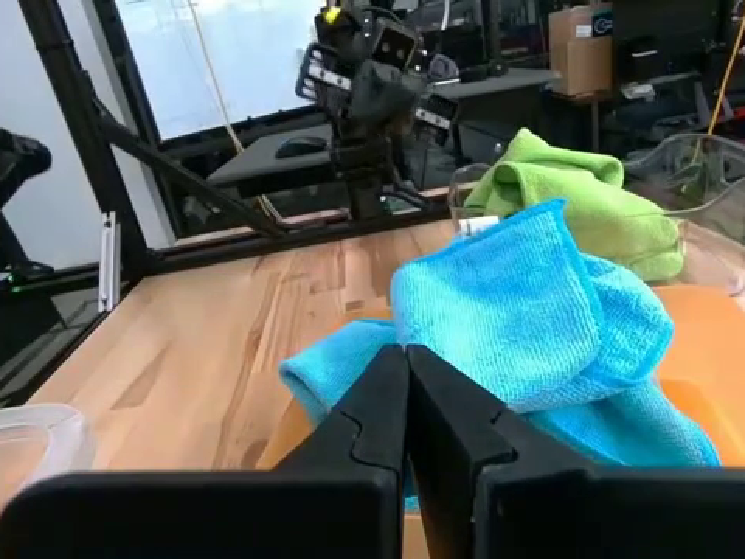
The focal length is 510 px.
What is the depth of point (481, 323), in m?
0.24
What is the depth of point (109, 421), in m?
0.43
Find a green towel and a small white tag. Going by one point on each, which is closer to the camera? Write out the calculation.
Green towel: pixel (623, 230), depth ≈ 40.7 cm
Small white tag: pixel (471, 225), depth ≈ 27.2 cm
Compare the depths: 27.2 < 40.7
Answer: small white tag
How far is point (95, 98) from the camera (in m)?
0.69
